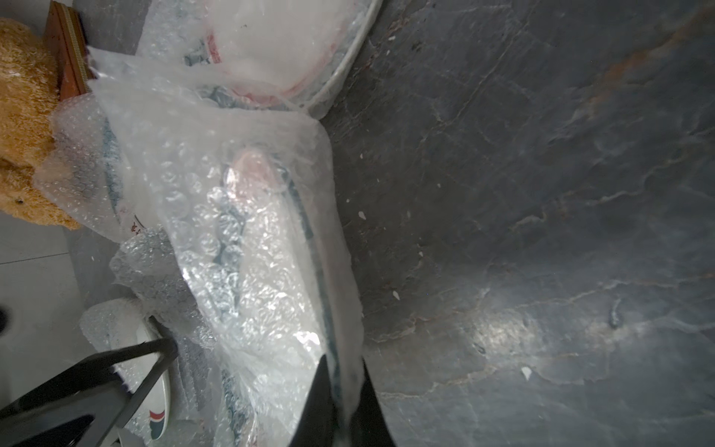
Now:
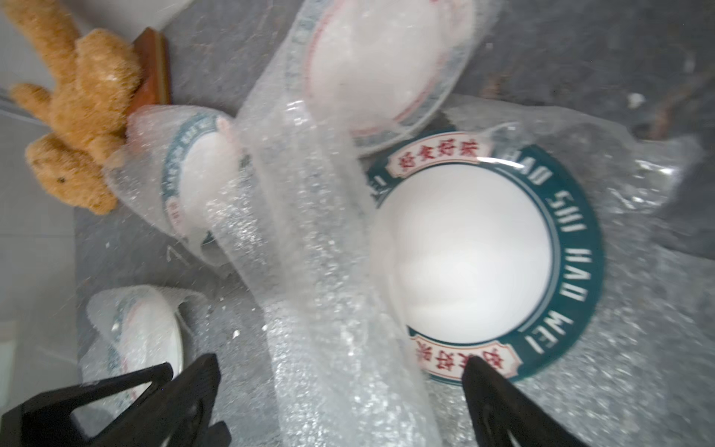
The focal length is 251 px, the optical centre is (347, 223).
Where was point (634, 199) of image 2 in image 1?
out of view
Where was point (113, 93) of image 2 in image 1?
[29, 92]
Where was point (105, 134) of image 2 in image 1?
[44, 143]
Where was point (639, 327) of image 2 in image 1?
out of view
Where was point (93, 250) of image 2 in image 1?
[84, 265]
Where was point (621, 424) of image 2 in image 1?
out of view
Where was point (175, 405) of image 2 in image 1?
on the gripper
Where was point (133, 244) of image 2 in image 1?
[109, 255]
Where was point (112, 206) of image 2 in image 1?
hidden
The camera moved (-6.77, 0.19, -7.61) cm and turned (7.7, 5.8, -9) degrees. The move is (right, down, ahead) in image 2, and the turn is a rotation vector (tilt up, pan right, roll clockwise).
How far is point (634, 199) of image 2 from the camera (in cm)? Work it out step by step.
Match in image 1: out of view, so can't triangulate
Depth by eye ~ 18.4 cm
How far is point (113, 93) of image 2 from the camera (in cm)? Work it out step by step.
Match in image 1: (29, 92)
Lens distortion: small, but non-square pixels can throw off triangulation
Depth by eye ~ 39.7 cm
